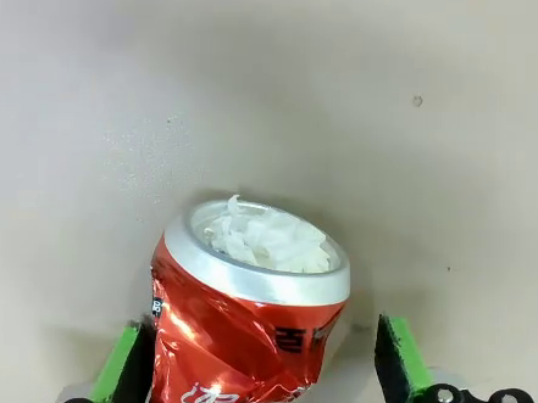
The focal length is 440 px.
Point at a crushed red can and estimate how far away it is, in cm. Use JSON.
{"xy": [243, 328], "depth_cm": 10.5}
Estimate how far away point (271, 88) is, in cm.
13.6
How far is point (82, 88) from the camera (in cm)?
13.0
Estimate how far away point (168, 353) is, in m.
0.112
